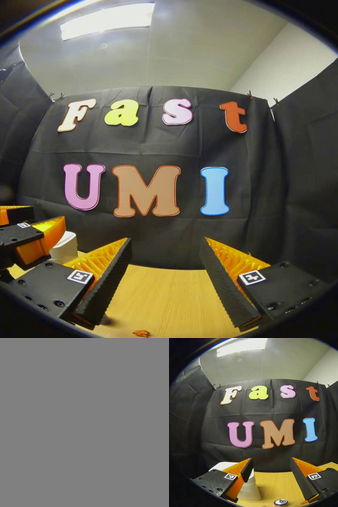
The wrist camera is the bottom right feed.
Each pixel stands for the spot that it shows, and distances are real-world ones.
What distance is there between pixel (254, 441) and pixel (273, 397)? A rough figure will do. Reply in plain English.
About 548 millimeters apart.

depth of pixel (229, 385)
A rough figure will do. Reply in plain English.
It's 935 millimeters away.

Now find how far pixel (239, 392) is from pixel (227, 441). A rough figure will do. Reply in plain English.
Best guess: 647 millimeters.

How far off is pixel (251, 451) from pixel (282, 406)? A rough figure will do. Reply in plain English.
roughly 592 millimeters

Can you tell how far pixel (282, 406) is from the camera? A rough figure will do. Reply in plain English.
I'd say 672 millimeters.

Is it the case that pixel (239, 392) is closer to the camera than pixel (251, 451)?
no

Does the gap between the lens and pixel (273, 397) exceed 400 millimeters?
yes

